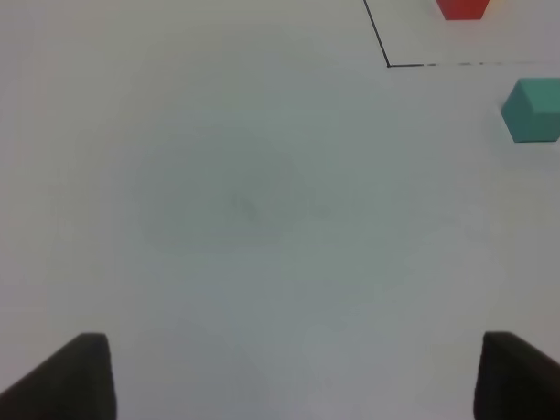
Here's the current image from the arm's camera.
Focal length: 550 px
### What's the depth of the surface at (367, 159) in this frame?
Roughly 44.8 cm

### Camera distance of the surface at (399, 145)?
Roughly 45.8 cm

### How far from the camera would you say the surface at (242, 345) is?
Roughly 35.1 cm

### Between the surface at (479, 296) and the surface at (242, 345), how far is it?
Roughly 16.4 cm

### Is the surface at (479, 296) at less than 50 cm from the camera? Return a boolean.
True

